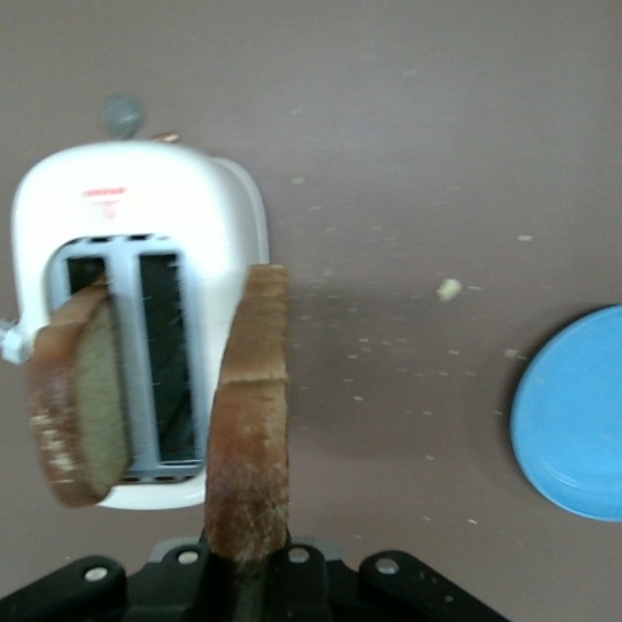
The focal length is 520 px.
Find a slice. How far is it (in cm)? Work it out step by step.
Position in the image: (79, 421)
Edges: (65, 303), (89, 504)
Apparent size = √((89 - 65)² + (504 - 303)²) = 202 px
Real size ≈ 10.5 cm
Depth = focal length × real size / apparent size = 520 × 10.5 / 202 = 27.0 cm
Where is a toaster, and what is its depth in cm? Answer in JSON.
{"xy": [162, 219], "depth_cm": 27.9}
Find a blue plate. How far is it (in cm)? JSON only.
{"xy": [609, 408], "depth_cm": 45.7}
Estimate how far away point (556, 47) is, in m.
0.400
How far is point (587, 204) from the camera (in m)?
0.425
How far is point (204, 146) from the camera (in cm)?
42.6
